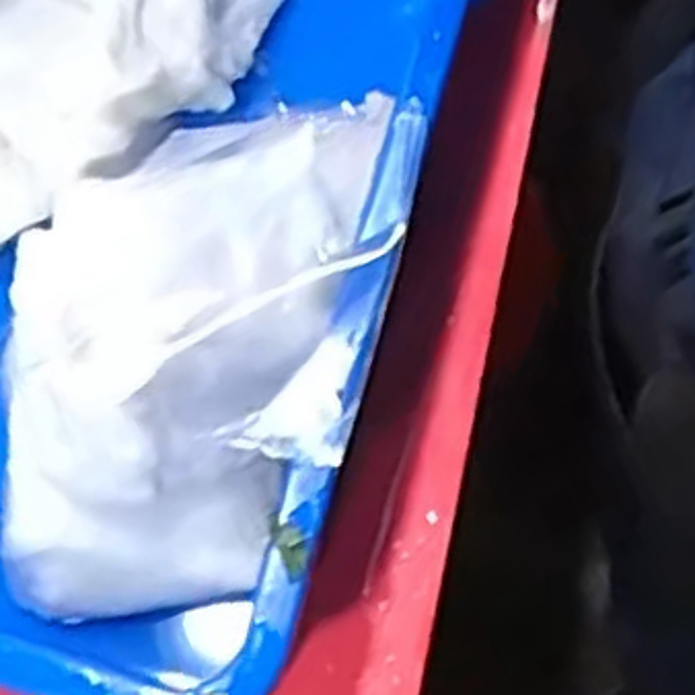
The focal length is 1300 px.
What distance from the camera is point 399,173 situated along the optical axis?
0.511 meters

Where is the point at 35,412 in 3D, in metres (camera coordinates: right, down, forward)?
(-0.131, 0.027, 0.543)

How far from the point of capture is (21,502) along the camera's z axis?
0.545 m

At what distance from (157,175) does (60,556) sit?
164mm

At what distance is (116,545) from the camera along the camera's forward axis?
0.547 meters

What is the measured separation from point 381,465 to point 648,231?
0.710 ft

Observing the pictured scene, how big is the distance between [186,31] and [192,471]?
217mm

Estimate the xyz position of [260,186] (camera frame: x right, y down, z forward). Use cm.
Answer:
(-3.6, -6.6, 53.0)

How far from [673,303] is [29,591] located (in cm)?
29.7

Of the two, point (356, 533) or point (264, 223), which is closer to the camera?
point (264, 223)

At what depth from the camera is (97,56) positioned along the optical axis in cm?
58.7

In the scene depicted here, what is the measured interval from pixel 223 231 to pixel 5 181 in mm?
145

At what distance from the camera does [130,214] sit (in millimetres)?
528

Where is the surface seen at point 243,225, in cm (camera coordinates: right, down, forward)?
(-4.1, -4.9, 51.4)

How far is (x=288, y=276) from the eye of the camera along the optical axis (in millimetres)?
499

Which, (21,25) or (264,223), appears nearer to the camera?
(264,223)

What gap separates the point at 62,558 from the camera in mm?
543

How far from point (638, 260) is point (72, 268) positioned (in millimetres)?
233

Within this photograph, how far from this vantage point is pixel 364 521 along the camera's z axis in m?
0.592

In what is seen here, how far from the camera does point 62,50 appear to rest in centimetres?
58.6
